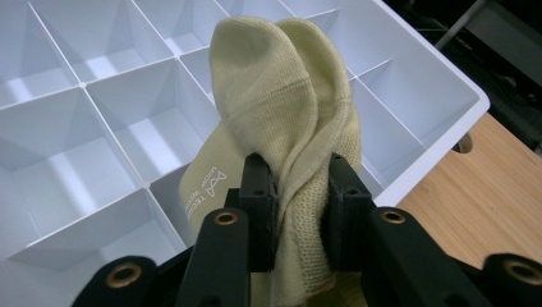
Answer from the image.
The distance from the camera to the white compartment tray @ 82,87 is 0.154 m.
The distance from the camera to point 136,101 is 0.192 m.
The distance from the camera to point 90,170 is 0.184 m.
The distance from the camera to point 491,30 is 1.307 m.
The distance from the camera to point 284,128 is 0.084 m.
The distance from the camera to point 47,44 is 0.196 m.
